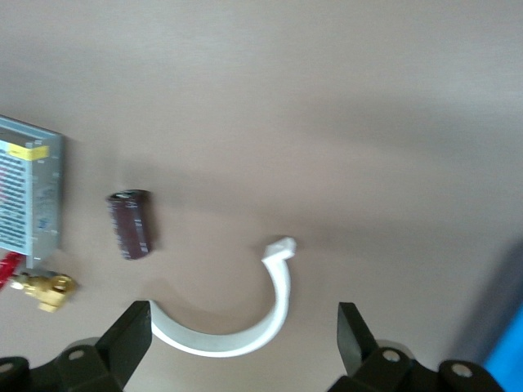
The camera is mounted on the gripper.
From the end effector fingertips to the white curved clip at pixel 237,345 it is 195 mm.
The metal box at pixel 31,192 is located 233 mm from the end effector's fingertips.
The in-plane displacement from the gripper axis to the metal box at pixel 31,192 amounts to 194 mm to the left and 59 mm up.
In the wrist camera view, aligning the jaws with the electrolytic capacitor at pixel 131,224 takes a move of 112 mm to the left and 28 mm up.
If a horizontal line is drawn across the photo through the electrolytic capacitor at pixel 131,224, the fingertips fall below it.
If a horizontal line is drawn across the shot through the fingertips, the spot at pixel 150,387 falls below it.
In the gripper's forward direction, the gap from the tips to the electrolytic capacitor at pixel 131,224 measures 128 mm.
